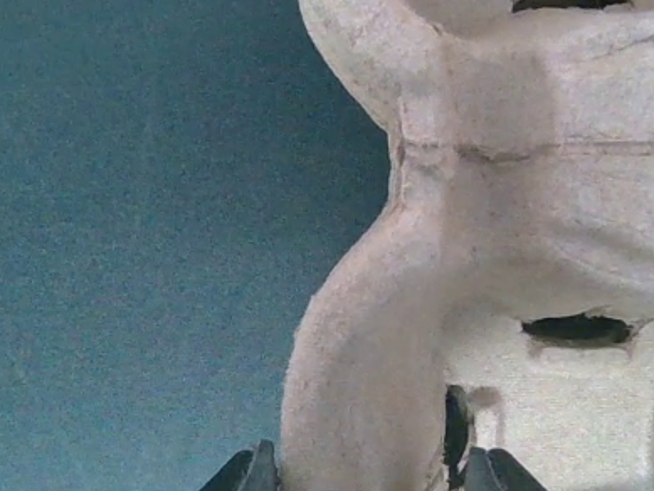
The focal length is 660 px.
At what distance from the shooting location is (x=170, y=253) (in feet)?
0.523

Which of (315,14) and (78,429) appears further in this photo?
(78,429)

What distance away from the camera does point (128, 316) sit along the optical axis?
16.1cm

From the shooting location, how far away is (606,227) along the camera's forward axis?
0.281 ft

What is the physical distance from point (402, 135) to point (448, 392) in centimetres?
5.7

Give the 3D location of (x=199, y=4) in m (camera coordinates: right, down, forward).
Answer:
(-0.030, -0.057, 0.156)

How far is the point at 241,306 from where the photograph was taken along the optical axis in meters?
0.159

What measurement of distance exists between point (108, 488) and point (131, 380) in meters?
0.028

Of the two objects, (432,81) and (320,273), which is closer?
(432,81)

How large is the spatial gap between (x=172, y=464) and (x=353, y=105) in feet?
0.321

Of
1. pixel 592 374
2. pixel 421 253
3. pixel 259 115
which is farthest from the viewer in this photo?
pixel 259 115

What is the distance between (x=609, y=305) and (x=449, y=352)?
29mm

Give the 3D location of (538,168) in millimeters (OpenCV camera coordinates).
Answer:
(28, -10, 87)

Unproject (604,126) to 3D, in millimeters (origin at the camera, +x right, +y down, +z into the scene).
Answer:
(37, -16, 85)

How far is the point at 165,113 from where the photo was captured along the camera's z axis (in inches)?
6.22

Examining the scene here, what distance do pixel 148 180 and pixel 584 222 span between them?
0.106 meters

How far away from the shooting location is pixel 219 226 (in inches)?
6.24

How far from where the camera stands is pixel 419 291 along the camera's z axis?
0.291ft

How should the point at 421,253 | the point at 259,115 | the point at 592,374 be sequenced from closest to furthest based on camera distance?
the point at 421,253 → the point at 592,374 → the point at 259,115

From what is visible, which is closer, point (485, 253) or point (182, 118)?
point (485, 253)

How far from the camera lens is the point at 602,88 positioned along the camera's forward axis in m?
0.085

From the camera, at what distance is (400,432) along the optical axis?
0.307 ft

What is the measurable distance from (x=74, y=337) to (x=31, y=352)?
12mm
